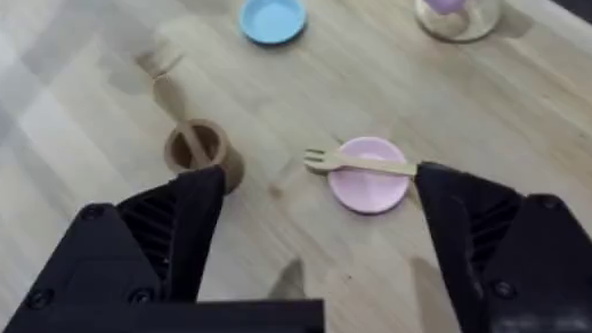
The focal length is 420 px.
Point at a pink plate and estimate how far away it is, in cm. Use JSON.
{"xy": [370, 192], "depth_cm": 41.1}
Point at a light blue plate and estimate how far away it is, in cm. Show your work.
Pixel: (273, 17)
Opposite edges: (240, 17), (306, 17)
Size in pixels = 306 - 240 = 66 px
Real size ≈ 7.9 cm
Depth = focal length · real size / size in pixels = 420 · 7.9 / 66 = 50.3 cm
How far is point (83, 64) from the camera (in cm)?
48.8
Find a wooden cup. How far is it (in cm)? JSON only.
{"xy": [225, 156], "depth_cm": 37.8}
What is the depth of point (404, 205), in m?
0.410
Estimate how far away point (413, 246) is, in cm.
39.3
